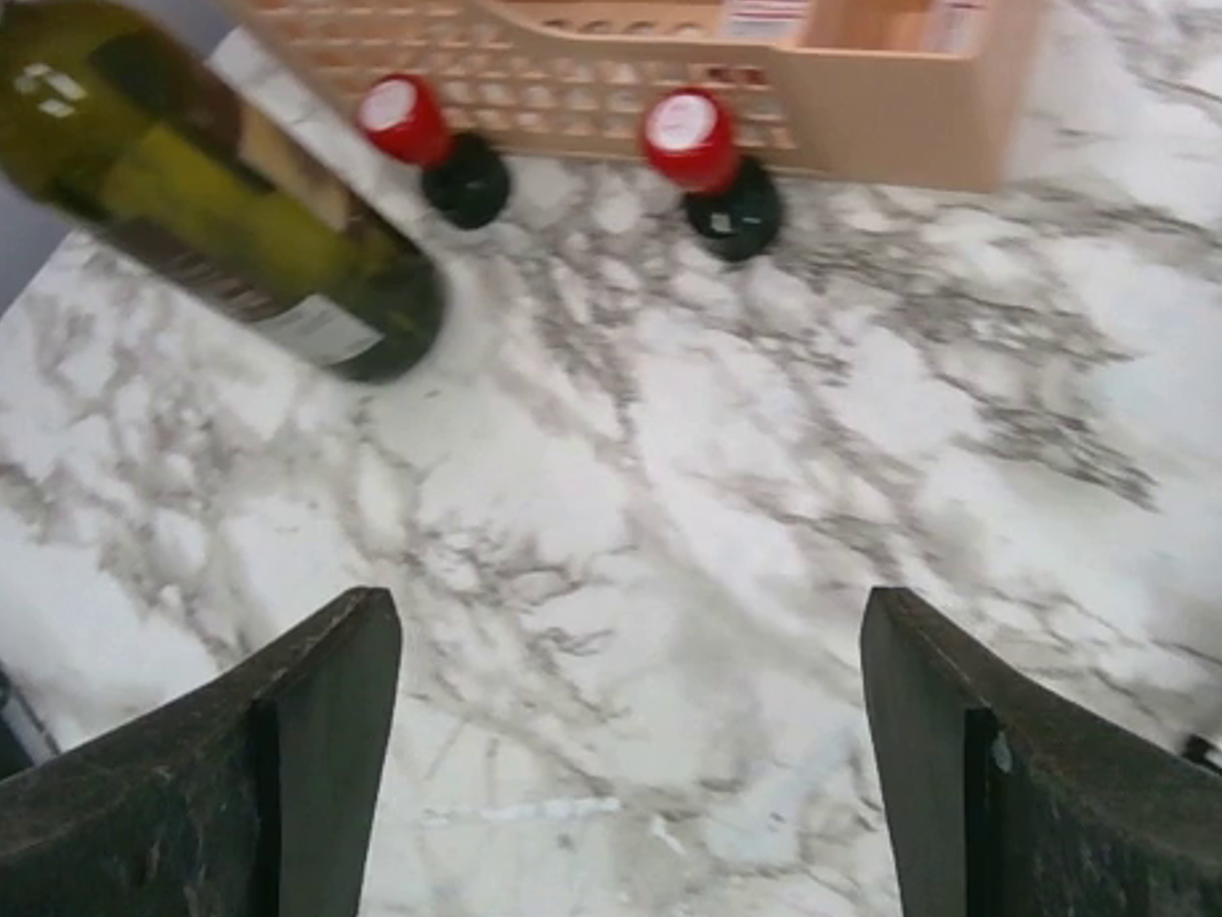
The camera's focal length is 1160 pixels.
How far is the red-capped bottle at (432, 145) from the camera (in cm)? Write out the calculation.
Actual span ~ 7.9 cm
Endpoints: (373, 86), (499, 212)
Apparent span = sqrt((499 - 373)**2 + (212 - 86)**2) = 178 px
Distance from the camera = focal length * actual span / apparent span = 1160 * 7.9 / 178 = 51.5 cm
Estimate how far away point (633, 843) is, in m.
0.428
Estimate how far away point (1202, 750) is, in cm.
32.2
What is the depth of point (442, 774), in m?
0.464
